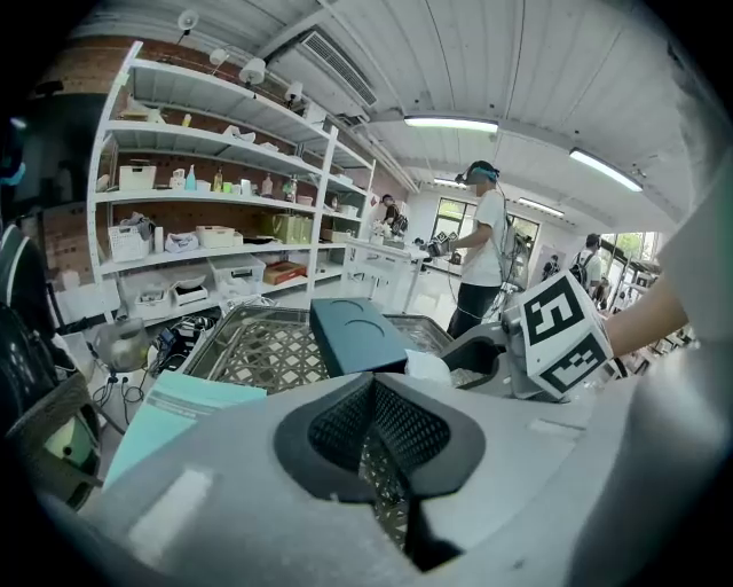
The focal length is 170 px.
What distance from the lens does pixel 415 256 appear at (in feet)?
4.52

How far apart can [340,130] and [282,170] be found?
146.1cm

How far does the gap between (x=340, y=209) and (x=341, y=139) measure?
1.36m

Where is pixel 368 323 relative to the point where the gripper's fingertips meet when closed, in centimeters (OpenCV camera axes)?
(-0.7, 1.8, 24.4)

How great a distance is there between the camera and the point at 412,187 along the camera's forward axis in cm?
457.8

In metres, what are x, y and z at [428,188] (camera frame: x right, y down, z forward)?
(1.912, -3.155, 4.792)

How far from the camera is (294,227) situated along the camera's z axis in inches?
64.01

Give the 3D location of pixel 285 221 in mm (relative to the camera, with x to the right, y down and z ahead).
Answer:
(-800, -664, 1541)

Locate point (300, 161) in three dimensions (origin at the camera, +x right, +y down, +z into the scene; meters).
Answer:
(-0.636, -1.225, 1.366)

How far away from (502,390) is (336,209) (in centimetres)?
243.4

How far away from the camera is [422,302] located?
2564 mm

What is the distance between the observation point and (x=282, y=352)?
32.7 cm

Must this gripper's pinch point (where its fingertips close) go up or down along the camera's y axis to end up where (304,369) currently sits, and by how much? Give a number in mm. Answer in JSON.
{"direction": "down", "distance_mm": 98}

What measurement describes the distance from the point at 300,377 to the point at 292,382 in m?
0.02

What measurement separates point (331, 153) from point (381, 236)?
3.937 ft

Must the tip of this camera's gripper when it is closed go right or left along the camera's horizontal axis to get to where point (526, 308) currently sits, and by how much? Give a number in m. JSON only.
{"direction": "right", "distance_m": 0.148}

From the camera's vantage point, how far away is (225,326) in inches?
12.93

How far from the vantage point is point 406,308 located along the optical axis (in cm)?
204.7

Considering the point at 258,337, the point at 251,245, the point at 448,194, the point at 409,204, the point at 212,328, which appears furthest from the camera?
the point at 409,204

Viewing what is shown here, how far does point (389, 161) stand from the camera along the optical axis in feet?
10.62

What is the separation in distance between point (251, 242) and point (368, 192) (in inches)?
71.69

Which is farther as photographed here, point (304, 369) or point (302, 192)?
point (302, 192)

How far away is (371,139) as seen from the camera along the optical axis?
2378 millimetres

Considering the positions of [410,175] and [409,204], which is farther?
[409,204]

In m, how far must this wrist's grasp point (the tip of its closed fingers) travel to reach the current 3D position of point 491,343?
0.17

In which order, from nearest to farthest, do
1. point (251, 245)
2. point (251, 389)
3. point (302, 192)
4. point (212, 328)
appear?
point (251, 389) < point (212, 328) < point (251, 245) < point (302, 192)

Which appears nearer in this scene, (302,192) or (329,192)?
(302,192)
